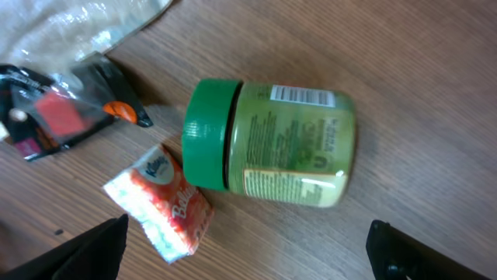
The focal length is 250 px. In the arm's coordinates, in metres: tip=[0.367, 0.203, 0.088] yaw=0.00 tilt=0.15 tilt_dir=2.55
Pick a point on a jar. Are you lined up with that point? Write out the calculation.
Jar: pixel (268, 139)
Spot straight below the gripper: (253, 190)
Offset right in the picture ≈ 0.007 m
Offset up in the picture ≈ 0.027 m
Picture right, in the arm's axes = (cos(yaw), sin(yaw)) = (cos(0.00), sin(0.00)) = (1.000, 0.000)
Picture up, in the arm's axes = (-sin(yaw), cos(yaw)) = (0.000, 1.000)
Move = offset right × picture right + offset up × picture up = 0.007 × (1.000, 0.000) + 0.027 × (0.000, 1.000) = (0.007, 0.027) m
New position = tip + move = (0.367, 0.203) + (0.007, 0.027) = (0.374, 0.230) m
Distance to move = √(0.007² + 0.027²) = 0.028 m
Lined up (within 0.02 m)? 0.028 ≥ 0.02, so no
